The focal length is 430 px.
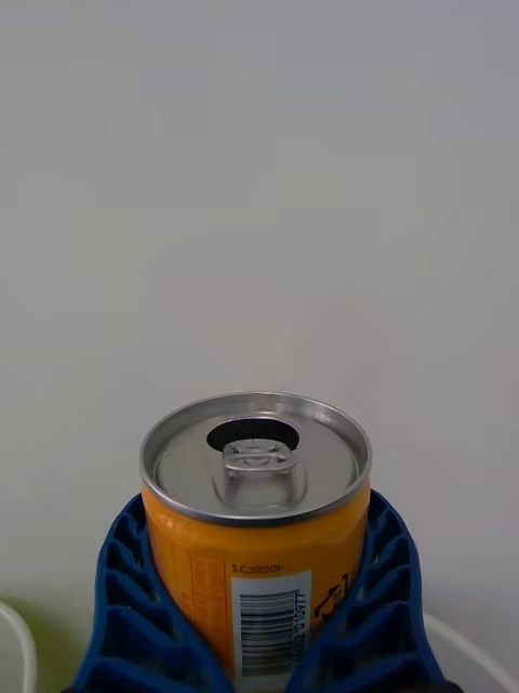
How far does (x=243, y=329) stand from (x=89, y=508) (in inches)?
5.52

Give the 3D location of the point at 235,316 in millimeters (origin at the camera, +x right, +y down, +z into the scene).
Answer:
(-11, -15, 203)

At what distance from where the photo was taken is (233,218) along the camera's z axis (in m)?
0.19

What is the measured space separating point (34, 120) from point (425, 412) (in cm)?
22.5

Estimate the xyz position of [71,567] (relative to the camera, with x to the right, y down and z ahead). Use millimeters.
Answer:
(-116, 137, 261)

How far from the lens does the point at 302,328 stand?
0.661 feet

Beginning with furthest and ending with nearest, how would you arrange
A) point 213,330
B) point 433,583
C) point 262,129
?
1. point 433,583
2. point 213,330
3. point 262,129

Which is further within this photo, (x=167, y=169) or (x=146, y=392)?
(x=146, y=392)

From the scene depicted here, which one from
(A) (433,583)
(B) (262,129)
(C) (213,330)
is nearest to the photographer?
(B) (262,129)

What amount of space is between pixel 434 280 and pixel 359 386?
59 mm

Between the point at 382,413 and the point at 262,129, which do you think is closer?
the point at 262,129

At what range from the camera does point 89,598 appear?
0.27 m

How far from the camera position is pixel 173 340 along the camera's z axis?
0.21 m

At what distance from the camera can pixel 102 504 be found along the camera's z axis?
0.24 metres

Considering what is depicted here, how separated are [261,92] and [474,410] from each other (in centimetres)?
17.4

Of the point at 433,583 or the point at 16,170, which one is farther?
the point at 433,583

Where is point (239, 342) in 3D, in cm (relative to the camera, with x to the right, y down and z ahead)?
(-0.9, -0.2, 20.6)

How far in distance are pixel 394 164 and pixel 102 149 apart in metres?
0.13

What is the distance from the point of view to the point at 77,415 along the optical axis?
0.23 metres

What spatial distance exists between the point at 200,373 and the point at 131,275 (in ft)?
0.19

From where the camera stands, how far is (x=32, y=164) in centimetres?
19.1

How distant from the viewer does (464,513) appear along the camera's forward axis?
0.22 meters

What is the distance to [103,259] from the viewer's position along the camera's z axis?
0.659 feet
